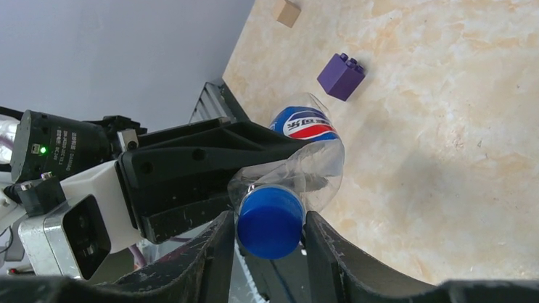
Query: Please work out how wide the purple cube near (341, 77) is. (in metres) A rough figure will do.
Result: 0.04 m
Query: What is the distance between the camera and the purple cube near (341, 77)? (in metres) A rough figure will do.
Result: 0.35 m
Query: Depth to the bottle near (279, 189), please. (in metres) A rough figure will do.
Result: 0.15 m
